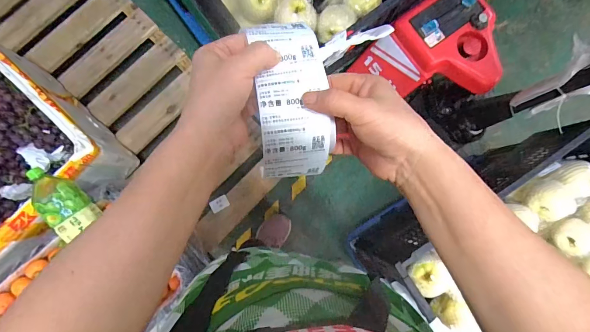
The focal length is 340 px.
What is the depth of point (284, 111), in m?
0.287
